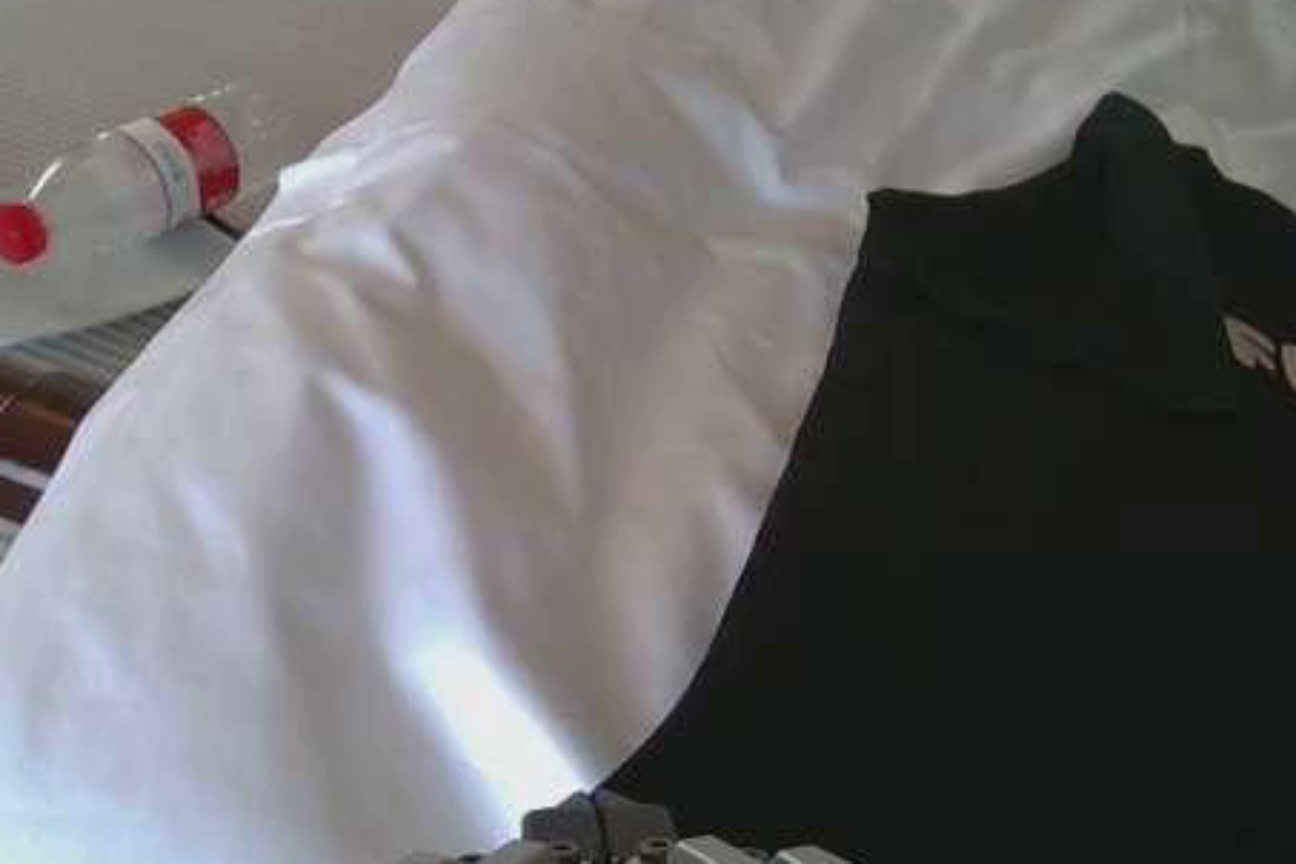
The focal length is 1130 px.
The span of the bottle from edge to edge is 62 millimetres.
Of the bottle and the black T-shirt, nearest the camera position is the black T-shirt.
